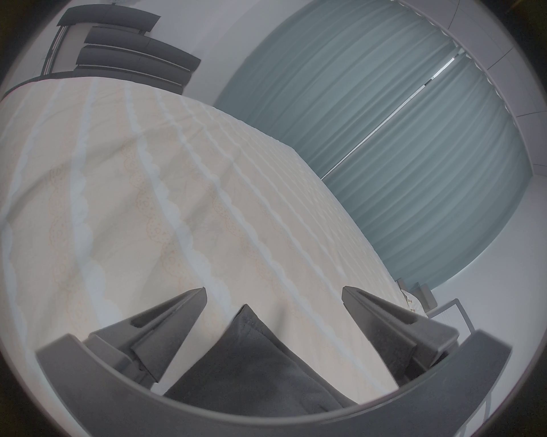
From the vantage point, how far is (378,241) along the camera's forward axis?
1176 millimetres

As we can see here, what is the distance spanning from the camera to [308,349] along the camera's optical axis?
0.122m

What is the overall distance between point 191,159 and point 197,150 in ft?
0.115

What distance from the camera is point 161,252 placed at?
0.094m

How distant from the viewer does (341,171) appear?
118.2cm

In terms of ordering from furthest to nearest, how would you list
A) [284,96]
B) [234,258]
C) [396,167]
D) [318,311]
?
[284,96]
[396,167]
[318,311]
[234,258]

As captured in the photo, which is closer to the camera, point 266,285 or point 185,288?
point 185,288

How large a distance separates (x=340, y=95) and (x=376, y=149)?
1.896ft

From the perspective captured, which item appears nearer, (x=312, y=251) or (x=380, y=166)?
(x=312, y=251)

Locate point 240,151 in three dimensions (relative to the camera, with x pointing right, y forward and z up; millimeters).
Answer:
(-74, 314, 151)

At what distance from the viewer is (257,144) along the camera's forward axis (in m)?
0.465

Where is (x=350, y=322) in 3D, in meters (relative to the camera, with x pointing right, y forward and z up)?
(0.131, 0.198, -0.176)

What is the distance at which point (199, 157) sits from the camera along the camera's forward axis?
0.651 ft

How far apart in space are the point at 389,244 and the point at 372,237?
18.4 centimetres

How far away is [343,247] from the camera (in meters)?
0.404

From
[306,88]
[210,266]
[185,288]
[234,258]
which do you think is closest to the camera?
[185,288]

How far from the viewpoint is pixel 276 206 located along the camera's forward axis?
0.885ft

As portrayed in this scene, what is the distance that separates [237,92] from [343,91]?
3.869ft

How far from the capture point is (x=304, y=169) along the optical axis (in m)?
0.789

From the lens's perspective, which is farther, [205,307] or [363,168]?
[363,168]

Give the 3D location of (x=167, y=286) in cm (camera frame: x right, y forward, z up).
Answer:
(-7.4, 8.4, -4.8)

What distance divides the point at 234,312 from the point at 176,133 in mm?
261

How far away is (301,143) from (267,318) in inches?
55.80
